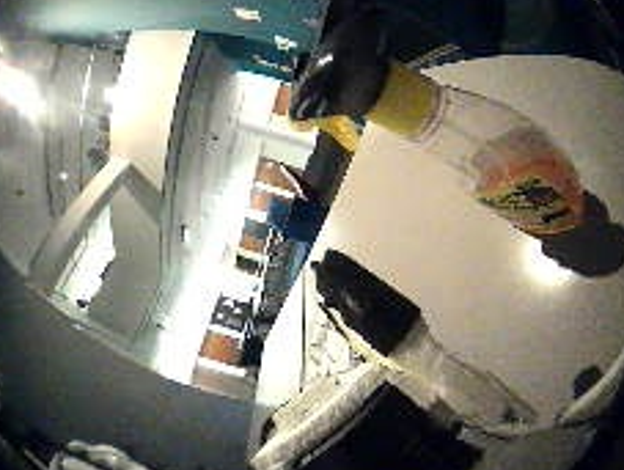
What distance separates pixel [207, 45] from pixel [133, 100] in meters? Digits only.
1.60
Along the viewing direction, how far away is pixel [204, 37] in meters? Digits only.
2.22
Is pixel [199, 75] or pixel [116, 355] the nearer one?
pixel [116, 355]
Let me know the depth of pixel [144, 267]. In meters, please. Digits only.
3.39
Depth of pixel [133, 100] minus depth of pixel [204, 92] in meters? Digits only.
-0.73
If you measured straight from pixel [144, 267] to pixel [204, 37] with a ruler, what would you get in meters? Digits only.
4.44
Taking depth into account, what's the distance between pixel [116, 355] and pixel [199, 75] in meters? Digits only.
4.25
